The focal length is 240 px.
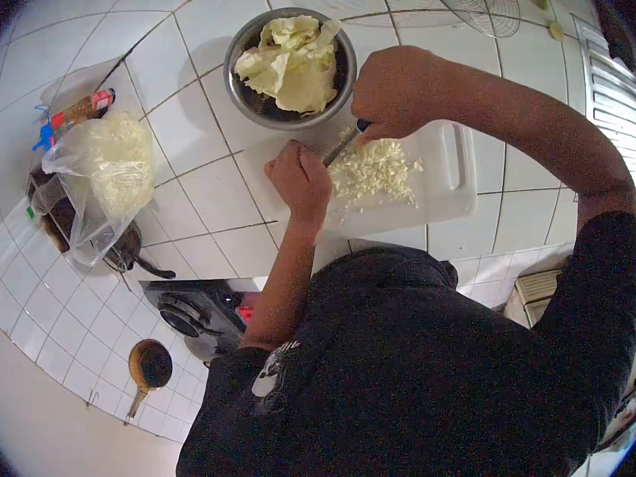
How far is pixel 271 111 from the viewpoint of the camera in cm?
27.5

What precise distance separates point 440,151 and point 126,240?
2.568ft

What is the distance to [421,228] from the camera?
1.419ft

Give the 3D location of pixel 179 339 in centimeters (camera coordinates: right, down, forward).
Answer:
(-81.8, 59.5, 117.9)

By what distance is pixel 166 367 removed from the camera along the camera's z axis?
0.995m

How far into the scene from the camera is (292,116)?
276 mm

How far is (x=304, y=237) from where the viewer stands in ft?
1.219

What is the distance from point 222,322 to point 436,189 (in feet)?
2.911

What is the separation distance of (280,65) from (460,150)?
0.953ft

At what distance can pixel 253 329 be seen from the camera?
371 millimetres

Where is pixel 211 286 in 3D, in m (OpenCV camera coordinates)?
(-0.421, 0.188, 0.886)

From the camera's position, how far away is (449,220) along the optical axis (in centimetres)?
40.8

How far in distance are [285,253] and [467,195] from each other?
326mm

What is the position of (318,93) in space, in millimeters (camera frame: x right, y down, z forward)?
(2, -177, 260)

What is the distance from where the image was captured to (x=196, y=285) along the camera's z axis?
0.859 meters

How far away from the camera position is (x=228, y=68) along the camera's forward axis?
0.246 meters
